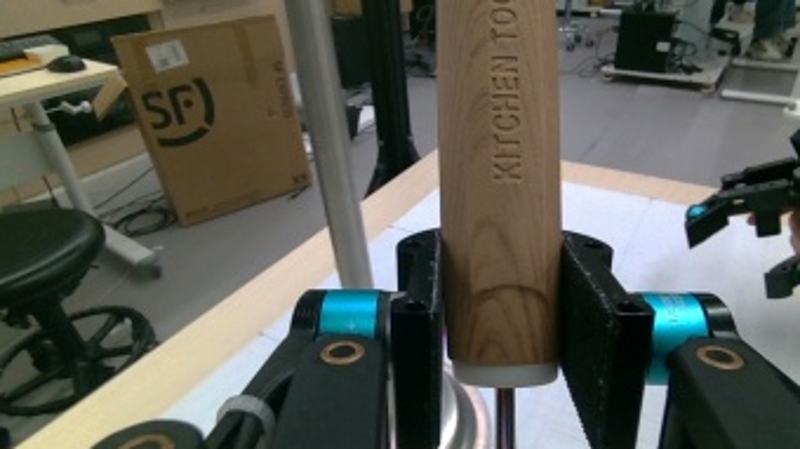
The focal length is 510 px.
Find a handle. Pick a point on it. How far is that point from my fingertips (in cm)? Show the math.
Where the fingertips would meet: pixel (496, 278), depth: about 11.2 cm
Handle: pixel (500, 118), depth: about 8.5 cm
Forward = object depth - fingertip depth = 8.5 - 11.2 = -2.7 cm
Right of the fingertips: about -0.2 cm
Down from the fingertips: about -2.8 cm
Straight-line distance = sqrt(forward^2 + right^2 + down^2) = sqrt((-2.7)^2 + (-0.2)^2 + (-2.8)^2) = 3.9 cm
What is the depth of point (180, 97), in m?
1.660
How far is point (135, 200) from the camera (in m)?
2.019
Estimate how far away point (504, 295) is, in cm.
8.3
